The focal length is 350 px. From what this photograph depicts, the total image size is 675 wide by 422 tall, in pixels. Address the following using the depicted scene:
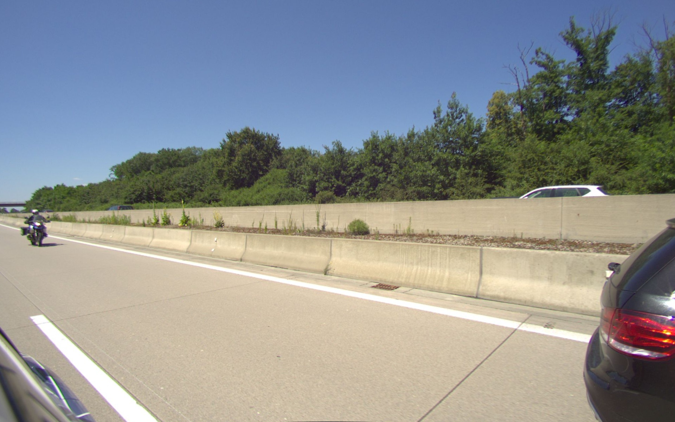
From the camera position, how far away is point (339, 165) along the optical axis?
45.7 metres

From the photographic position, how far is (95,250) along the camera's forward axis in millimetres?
14589

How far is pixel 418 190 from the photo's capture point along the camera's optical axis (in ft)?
117

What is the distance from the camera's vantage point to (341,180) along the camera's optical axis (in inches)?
1774

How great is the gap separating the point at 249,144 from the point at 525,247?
208 ft

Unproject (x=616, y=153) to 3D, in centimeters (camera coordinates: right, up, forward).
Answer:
(2048, 391, 2526)

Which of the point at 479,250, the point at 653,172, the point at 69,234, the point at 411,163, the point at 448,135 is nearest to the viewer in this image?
the point at 479,250

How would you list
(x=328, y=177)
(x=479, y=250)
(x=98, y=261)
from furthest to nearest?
1. (x=328, y=177)
2. (x=98, y=261)
3. (x=479, y=250)

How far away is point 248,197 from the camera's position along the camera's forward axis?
52.3 meters

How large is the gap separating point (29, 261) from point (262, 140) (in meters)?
58.9

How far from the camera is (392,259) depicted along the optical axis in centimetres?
720

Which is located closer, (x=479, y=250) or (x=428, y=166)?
(x=479, y=250)

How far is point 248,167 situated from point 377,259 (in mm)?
58126

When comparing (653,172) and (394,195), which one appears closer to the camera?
(653,172)

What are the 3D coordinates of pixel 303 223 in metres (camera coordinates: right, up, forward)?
(-1.01, -0.47, 12.26)

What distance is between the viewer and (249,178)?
209 feet

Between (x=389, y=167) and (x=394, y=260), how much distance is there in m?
34.4

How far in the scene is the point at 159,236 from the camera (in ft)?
48.4

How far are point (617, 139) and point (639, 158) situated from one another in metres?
2.24

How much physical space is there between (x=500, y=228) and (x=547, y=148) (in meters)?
24.6

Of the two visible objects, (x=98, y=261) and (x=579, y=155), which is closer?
(x=98, y=261)

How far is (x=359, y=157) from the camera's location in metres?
42.9

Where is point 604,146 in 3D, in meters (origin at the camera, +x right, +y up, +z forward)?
(19.73, 4.44, 25.40)
